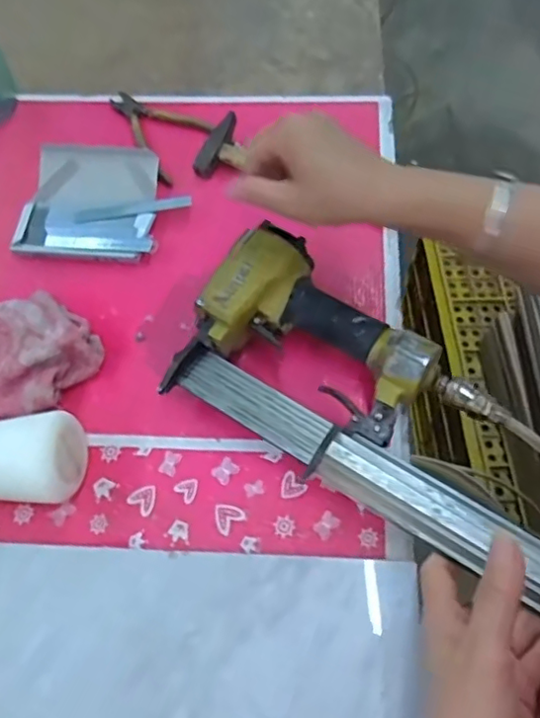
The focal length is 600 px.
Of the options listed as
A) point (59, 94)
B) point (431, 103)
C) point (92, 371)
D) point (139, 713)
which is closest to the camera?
point (139, 713)

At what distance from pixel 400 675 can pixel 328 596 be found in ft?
0.21

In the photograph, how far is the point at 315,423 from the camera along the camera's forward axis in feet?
1.47

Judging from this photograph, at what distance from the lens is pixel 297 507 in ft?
1.47

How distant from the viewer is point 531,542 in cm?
38.7

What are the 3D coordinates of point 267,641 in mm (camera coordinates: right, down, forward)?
(-1, 185, 399)

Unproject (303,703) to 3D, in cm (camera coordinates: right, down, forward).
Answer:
(2.1, 21.5, 38.2)

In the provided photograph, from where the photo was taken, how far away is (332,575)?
415mm

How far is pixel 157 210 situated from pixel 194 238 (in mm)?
47

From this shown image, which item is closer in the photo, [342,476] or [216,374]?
[342,476]

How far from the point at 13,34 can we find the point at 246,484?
666mm

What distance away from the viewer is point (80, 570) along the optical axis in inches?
16.69

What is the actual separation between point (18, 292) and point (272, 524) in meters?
0.32

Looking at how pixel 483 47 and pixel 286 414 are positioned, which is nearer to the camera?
pixel 286 414

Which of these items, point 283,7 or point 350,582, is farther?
point 283,7

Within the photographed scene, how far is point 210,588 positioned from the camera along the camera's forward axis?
0.41 meters

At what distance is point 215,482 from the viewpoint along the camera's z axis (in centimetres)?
46.1

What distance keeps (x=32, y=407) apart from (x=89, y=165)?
268 millimetres

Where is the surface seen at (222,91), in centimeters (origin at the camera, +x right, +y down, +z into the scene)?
(-5.6, -31.3, 68.1)

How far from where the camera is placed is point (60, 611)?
41.4 centimetres

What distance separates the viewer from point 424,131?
1572 mm

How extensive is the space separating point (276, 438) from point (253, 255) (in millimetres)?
149

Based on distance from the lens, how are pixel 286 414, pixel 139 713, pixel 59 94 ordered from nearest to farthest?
pixel 139 713 < pixel 286 414 < pixel 59 94
